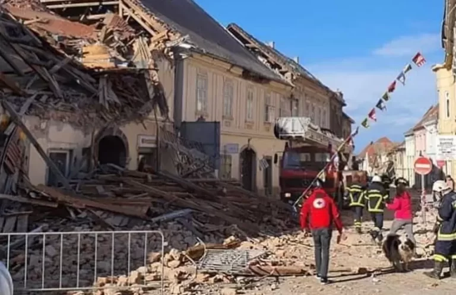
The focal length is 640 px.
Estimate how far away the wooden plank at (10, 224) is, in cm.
1275.8
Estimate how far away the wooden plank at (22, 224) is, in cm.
1303.1
